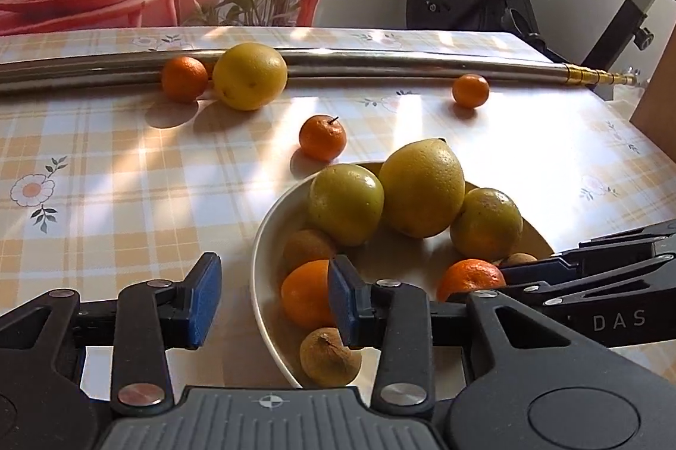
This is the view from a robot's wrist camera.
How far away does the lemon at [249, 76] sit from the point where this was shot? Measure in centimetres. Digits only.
33
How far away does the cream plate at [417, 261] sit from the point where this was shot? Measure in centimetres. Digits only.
25
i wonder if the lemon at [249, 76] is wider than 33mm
yes
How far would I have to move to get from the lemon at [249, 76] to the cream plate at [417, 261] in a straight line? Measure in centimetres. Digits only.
18
